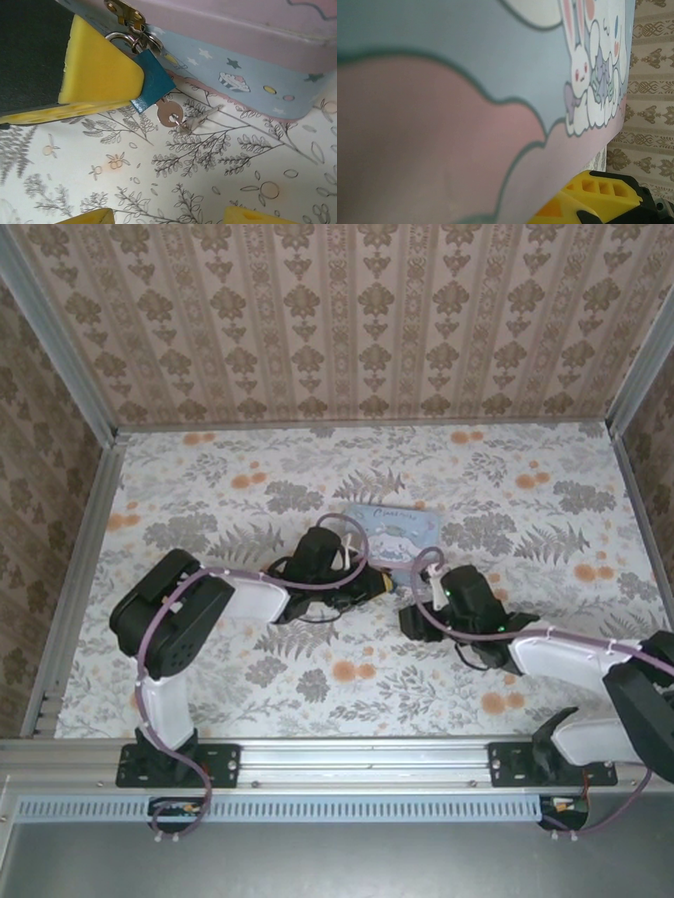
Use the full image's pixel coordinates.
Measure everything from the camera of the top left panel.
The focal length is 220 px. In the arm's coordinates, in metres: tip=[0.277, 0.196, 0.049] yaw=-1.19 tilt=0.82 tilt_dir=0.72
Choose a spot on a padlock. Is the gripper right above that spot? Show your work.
Padlock: pixel (152, 83)
Where the gripper would land: (189, 214)
Offset right in the picture ≈ -0.006 m
Offset up in the picture ≈ 0.064 m
Picture right, in the arm's axes = (cos(yaw), sin(yaw)) = (cos(-1.19), sin(-1.19)) = (0.372, -0.928)
Picture up, in the arm's axes = (-sin(yaw), cos(yaw)) = (0.928, 0.372)
Move = offset right · picture right + offset up · picture up = -0.006 · (0.372, -0.928) + 0.064 · (0.928, 0.372) = (0.057, 0.029) m
Target = tip + move = (0.277, 0.196) + (0.057, 0.029) = (0.334, 0.225) m
Distance to move = √(0.057² + 0.029²) = 0.064 m
Lined up (within 0.02 m)? 0.064 ≥ 0.02, so no
